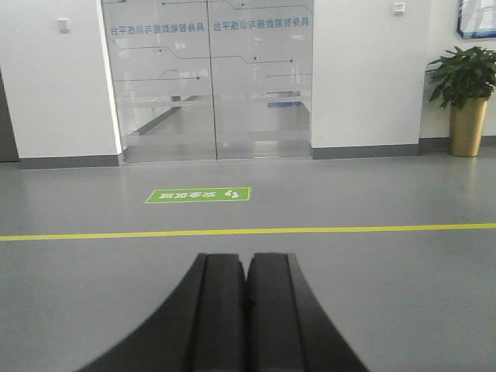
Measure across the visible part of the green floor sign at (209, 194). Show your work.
Actual span ≈ 73.0 cm
Opposite edges: (149, 196), (250, 193)
Span in the image = √((250 − 149)² + (196 − 193)²) = 101 px
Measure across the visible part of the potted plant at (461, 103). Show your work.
Actual span ≈ 89.0 cm
Opposite edges: (461, 49), (461, 156)
Span in the image = 156 − 49 = 107 px
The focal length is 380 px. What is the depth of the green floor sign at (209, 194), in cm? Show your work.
Distance = focal length × actual span ÷ span in the image = 380 × 73.0 ÷ 101 = 274.7 cm
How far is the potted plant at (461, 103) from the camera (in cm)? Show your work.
Distance = focal length × actual span ÷ span in the image = 380 × 89.0 ÷ 107 = 316.1 cm
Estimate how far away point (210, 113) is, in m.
3.400
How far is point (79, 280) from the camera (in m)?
1.789
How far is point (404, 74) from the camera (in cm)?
322.4
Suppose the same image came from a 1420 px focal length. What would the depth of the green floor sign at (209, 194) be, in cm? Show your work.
Distance = focal length × actual span ÷ span in the image = 1420 × 73.0 ÷ 101 = 1026.3 cm
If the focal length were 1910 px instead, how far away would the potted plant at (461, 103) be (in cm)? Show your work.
Distance = focal length × actual span ÷ span in the image = 1910 × 89.0 ÷ 107 = 1588.7 cm
